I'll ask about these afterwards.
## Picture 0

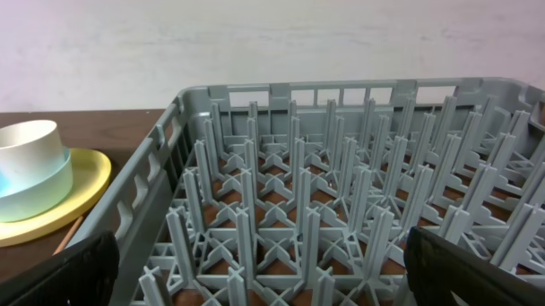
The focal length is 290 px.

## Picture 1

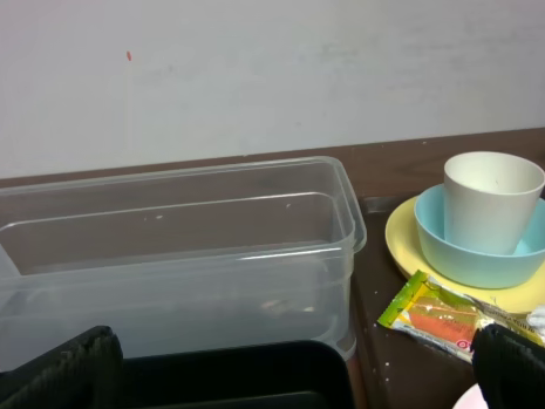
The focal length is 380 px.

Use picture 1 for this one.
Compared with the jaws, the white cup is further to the right in the image.
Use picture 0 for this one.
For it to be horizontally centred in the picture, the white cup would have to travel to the right.
